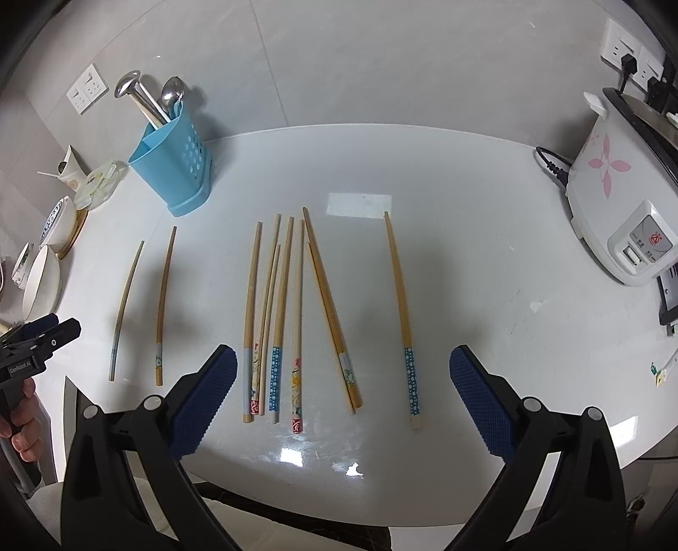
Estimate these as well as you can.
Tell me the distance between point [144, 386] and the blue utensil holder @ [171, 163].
The distance is about 30 cm.

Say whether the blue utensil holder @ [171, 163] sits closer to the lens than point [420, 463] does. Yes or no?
No.

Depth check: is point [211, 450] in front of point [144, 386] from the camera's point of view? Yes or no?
Yes.

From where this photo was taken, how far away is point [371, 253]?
29 cm.

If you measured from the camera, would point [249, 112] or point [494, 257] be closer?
Point [494, 257] is closest.

